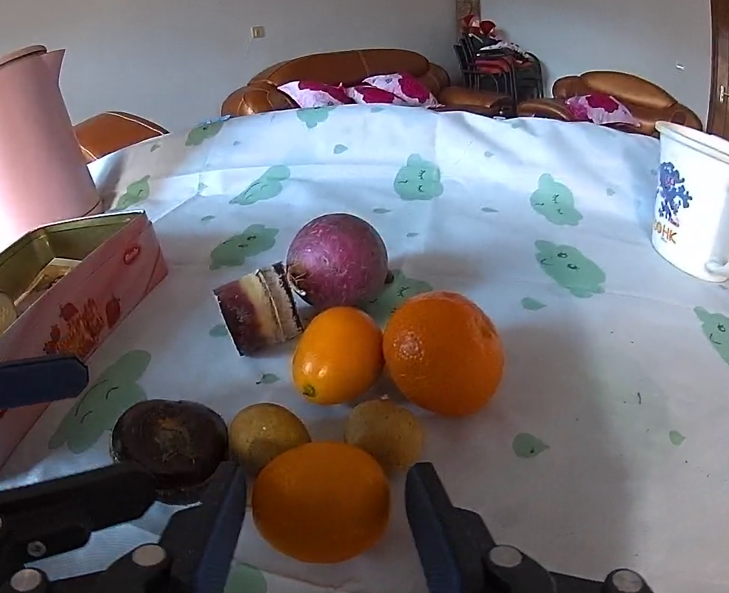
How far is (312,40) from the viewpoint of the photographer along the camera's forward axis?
9.259ft

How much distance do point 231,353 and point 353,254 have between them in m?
0.075

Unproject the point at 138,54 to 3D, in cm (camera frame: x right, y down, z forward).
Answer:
(-128.2, -152.6, 201.6)

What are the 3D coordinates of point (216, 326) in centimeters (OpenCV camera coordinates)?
(-7.9, 1.5, 21.9)

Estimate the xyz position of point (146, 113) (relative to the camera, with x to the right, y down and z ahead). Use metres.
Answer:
(-1.278, -1.172, 2.202)

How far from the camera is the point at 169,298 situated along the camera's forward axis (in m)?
0.247

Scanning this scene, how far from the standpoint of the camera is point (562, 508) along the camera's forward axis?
0.398 ft

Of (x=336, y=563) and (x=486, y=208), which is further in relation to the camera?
(x=486, y=208)

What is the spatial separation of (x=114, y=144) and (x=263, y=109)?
1.341 metres

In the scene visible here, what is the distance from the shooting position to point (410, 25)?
339.6cm

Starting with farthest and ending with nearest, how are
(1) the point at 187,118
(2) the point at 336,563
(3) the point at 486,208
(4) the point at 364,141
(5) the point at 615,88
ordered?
(5) the point at 615,88 > (1) the point at 187,118 > (4) the point at 364,141 > (3) the point at 486,208 > (2) the point at 336,563

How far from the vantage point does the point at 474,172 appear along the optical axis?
14.51 inches

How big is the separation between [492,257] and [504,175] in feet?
0.450

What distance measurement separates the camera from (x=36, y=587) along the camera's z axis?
47 millimetres

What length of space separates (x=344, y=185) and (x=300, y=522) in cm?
32.4

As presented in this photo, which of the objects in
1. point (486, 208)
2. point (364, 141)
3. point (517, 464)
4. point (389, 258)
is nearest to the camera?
point (517, 464)

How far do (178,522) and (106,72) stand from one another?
271.7 cm

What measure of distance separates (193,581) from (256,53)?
314.1cm

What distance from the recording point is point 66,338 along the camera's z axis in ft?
0.624

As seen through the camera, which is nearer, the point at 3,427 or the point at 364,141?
the point at 3,427

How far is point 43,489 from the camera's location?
0.074 meters

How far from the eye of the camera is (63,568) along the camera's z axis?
0.102 m

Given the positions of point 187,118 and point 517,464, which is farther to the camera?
point 187,118
